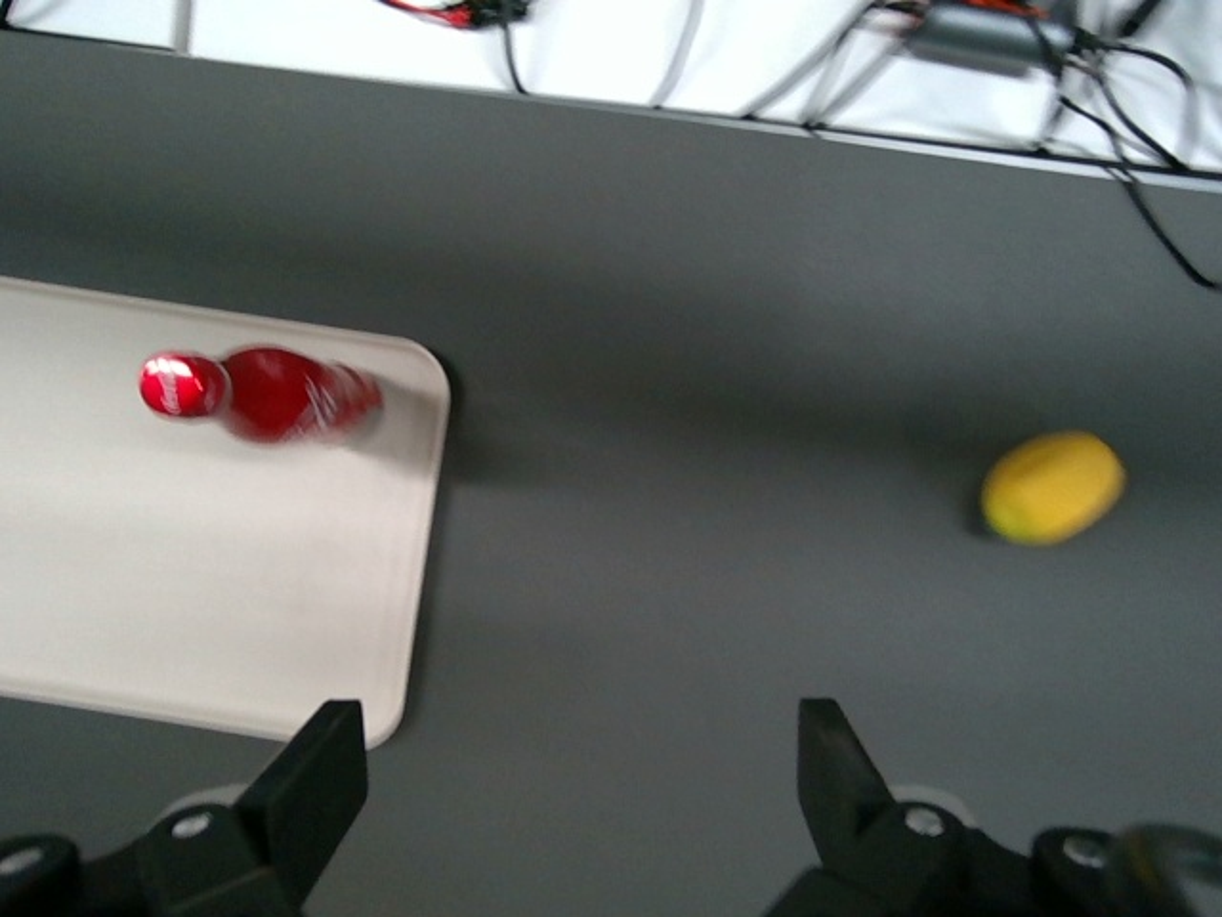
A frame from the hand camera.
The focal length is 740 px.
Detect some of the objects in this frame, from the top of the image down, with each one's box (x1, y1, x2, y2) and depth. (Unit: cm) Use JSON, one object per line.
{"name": "white tray", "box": [0, 277, 449, 747], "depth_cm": 48.3}
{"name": "red soda bottle", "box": [139, 346, 382, 443], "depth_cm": 34.7}
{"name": "yellow mango", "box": [981, 432, 1125, 546], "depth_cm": 43.9}

